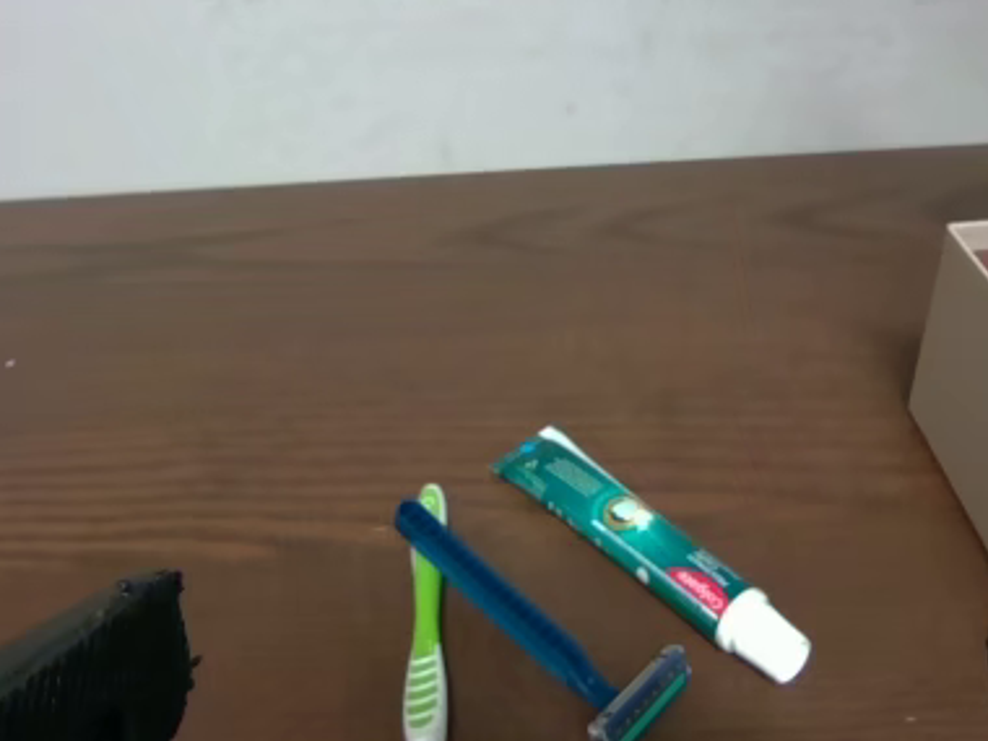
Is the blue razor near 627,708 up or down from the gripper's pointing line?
down

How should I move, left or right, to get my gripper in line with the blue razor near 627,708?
right

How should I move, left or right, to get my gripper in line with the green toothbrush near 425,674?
left

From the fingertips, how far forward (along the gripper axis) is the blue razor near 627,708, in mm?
99

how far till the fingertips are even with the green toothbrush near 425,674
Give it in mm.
108

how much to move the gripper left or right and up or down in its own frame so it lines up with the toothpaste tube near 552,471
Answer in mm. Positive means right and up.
-8, -130

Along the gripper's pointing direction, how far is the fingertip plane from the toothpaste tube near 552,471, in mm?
197

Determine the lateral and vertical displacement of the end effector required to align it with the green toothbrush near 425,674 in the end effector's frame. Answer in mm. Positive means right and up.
-44, -139

